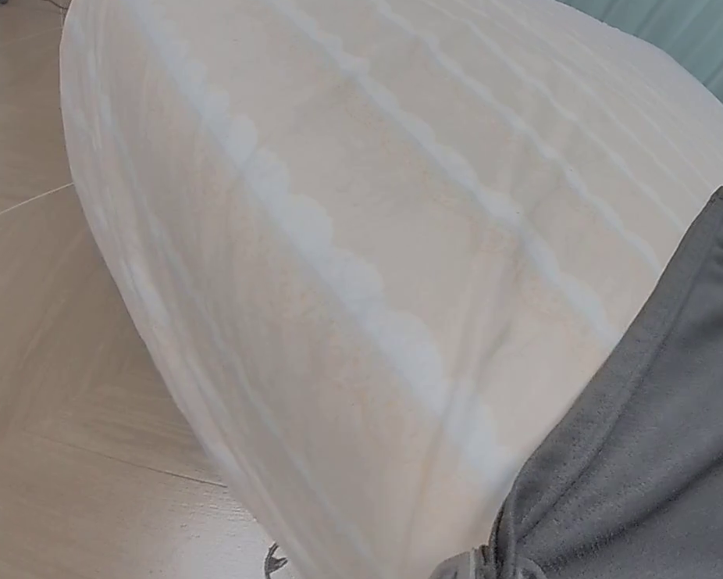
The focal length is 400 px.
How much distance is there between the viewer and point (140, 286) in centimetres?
29.4

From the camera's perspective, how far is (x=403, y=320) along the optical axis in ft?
0.425

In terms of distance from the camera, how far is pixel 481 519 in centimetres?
10.0

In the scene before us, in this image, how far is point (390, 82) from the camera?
0.212 metres

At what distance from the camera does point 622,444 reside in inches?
4.14

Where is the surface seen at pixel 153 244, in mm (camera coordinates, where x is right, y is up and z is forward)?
(-121, 28, 238)

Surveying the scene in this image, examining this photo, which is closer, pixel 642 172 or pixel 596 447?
pixel 596 447

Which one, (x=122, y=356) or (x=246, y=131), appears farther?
(x=122, y=356)

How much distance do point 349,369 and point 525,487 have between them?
64mm

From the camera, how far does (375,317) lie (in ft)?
0.429

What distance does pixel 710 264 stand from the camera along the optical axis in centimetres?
18.7

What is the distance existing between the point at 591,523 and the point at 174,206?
213 mm

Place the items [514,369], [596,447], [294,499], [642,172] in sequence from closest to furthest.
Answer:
[596,447]
[514,369]
[294,499]
[642,172]

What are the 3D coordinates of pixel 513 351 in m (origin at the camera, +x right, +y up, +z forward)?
(0.050, -0.020, 0.127)

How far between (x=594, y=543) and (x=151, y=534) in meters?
0.497

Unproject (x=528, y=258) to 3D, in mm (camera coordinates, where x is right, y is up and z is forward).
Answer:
(66, 14, 155)

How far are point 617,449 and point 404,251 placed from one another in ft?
0.327

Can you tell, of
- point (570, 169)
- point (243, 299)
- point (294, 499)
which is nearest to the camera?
point (243, 299)

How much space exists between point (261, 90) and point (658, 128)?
37.7 centimetres

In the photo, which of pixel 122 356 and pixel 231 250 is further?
pixel 122 356

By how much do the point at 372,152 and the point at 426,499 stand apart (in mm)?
136

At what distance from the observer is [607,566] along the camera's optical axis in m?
0.084

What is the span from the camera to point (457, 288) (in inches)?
5.45
